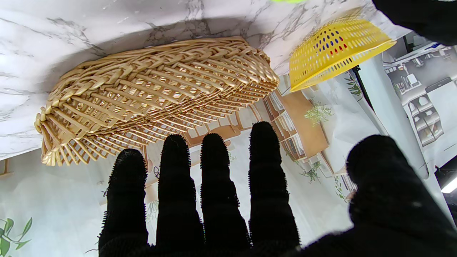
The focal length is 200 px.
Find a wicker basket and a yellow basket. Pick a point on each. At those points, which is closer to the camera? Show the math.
Wicker basket: at (135, 96), depth: about 16.7 cm
Yellow basket: at (348, 41), depth: about 30.8 cm
Depths: 16.7 < 30.8
Answer: wicker basket
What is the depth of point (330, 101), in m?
1.096
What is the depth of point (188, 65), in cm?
18.4
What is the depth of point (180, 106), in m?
0.365
